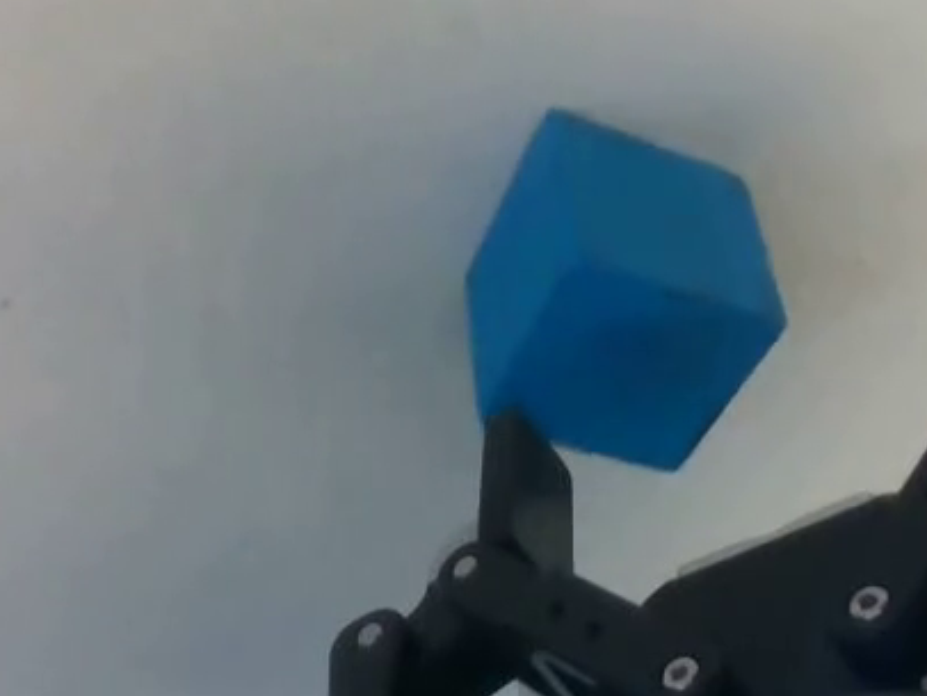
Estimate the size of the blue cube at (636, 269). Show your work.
Real size ≈ 6.7 cm
Opposite edges: (571, 448), (679, 152)
Size in the image = √((679 - 571)² + (448 - 152)²) = 315 px
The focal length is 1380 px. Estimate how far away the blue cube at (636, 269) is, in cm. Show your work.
Distance = focal length · real size / size in the image = 1380 · 6.7 / 315 = 29.4 cm
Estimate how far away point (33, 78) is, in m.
0.278
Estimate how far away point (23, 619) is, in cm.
40.9
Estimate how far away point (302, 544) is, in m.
0.395
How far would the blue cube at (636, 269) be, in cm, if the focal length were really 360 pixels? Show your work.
Distance = focal length · real size / size in the image = 360 · 6.7 / 315 = 7.7 cm
